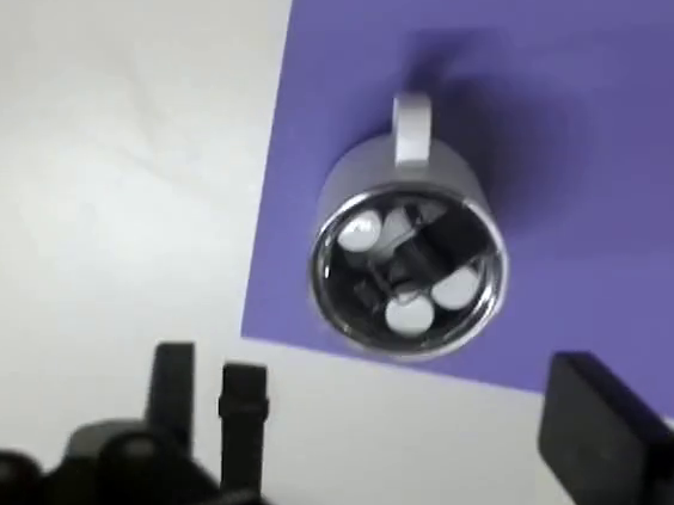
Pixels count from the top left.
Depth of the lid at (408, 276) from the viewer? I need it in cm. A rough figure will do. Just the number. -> 40
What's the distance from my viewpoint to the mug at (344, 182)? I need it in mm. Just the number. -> 412
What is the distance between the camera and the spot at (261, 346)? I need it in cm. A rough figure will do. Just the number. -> 52
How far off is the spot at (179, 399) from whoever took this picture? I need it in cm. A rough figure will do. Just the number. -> 14
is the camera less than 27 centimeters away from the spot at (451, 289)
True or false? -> False.
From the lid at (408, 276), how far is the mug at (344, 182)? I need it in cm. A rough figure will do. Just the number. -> 5
